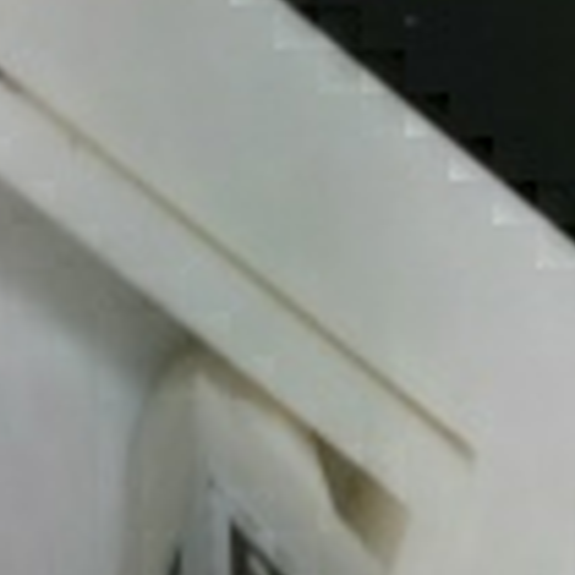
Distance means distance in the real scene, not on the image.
> Estimate the distance that separates pixel (161, 369) and pixel (41, 8). A rough figure will do.
2 in
> Kindly provide the distance between pixel (533, 533) and pixel (13, 30). A rough figure will do.
3 in
> Range to pixel (161, 369)? A rough figure will do.
6 in
> Range to pixel (533, 533)? A rough figure will do.
5 in
> Does pixel (397, 194) lie beyond 3 in of the camera?
yes
> Okay, pixel (418, 68) versus pixel (13, 30): which one's closer to the camera?
pixel (13, 30)
> distance camera pixel (128, 221)
A rough figure will do.
5 in
> how far away is pixel (41, 8) from the camera in this shot
A rough figure will do.
4 in
